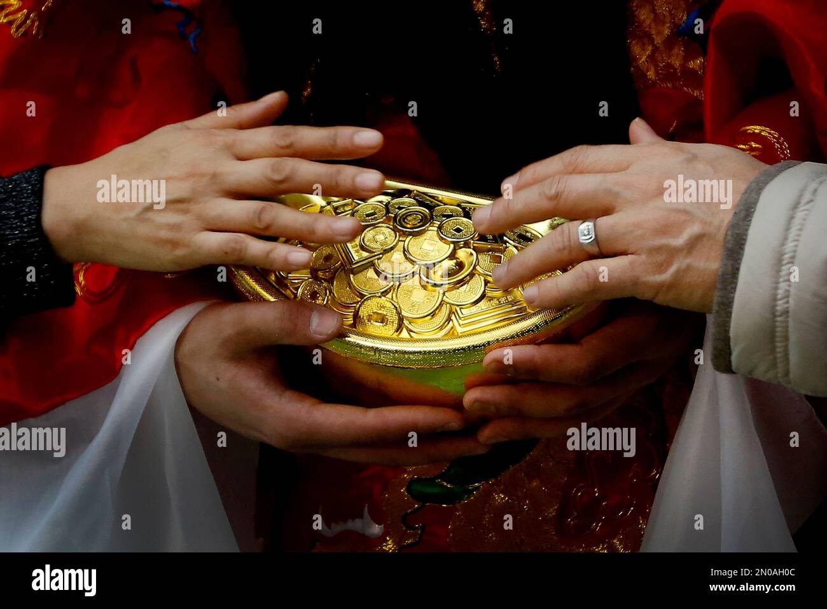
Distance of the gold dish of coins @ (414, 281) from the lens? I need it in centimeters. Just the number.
58.1
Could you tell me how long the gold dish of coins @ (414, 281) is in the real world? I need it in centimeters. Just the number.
19.0
